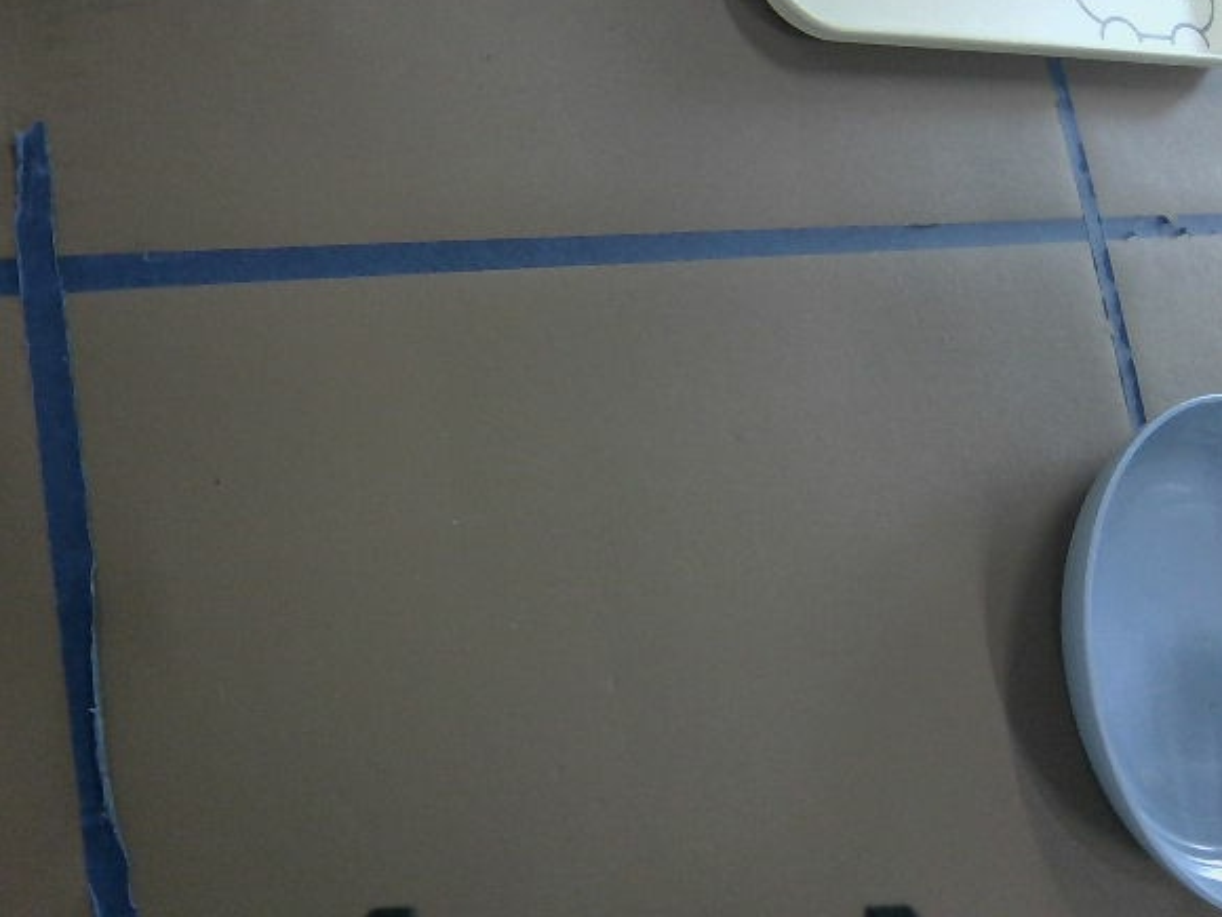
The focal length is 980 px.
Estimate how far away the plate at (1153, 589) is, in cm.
35.6
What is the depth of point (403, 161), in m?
0.30
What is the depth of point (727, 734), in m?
0.31
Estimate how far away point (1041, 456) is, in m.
0.39
